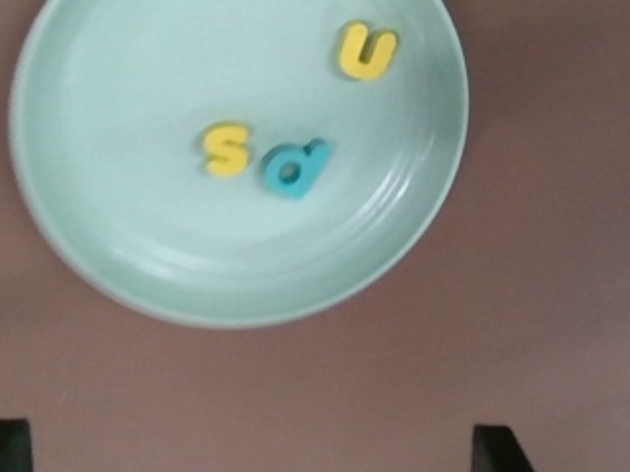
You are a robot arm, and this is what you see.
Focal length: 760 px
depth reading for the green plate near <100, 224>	34.9 cm
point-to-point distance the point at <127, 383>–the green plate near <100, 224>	10.4 cm
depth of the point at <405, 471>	48.2 cm
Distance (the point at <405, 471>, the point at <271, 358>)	12.8 cm
